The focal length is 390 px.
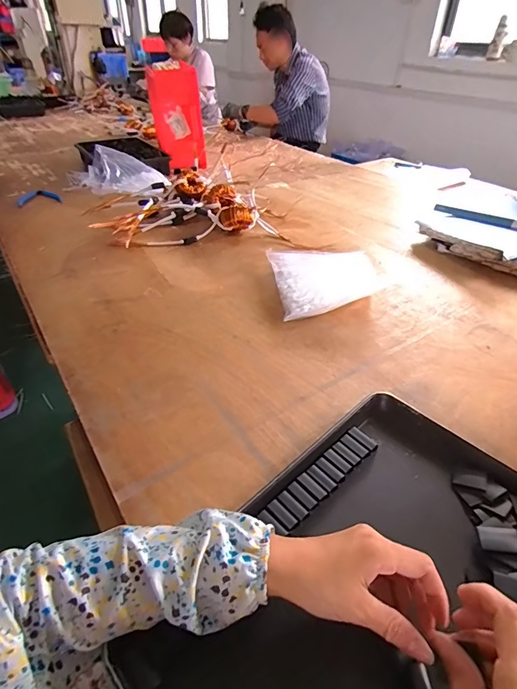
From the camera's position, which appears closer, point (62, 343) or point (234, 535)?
point (234, 535)

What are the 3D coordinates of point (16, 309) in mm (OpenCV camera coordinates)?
(-1145, -168, 1836)

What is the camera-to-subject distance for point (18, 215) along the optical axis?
3.434ft

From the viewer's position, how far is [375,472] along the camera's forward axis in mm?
442

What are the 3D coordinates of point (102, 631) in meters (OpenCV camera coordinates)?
(-0.115, 0.211, 0.285)

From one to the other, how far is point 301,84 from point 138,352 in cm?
174.0

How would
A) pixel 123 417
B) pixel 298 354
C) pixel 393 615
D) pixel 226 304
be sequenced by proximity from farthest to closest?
pixel 226 304 > pixel 298 354 > pixel 123 417 > pixel 393 615

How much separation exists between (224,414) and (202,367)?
99 mm

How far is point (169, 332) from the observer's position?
0.641 metres

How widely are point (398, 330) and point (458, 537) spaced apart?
13.91 inches

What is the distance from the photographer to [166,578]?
288 millimetres

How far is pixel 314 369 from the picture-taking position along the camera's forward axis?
1.891ft

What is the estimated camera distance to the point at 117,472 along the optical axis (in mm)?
433

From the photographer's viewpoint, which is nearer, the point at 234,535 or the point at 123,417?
the point at 234,535

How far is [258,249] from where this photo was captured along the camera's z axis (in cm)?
89.5

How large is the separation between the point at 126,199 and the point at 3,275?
4.847ft

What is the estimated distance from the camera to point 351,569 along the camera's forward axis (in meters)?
0.292

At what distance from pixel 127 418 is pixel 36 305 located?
0.350 meters

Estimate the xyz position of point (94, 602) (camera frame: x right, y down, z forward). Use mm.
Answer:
(-120, 188, 283)

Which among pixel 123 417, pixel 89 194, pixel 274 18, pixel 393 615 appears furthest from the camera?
pixel 274 18

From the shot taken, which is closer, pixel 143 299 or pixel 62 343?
pixel 62 343

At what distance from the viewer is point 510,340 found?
642 millimetres

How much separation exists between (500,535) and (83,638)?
1.211 feet
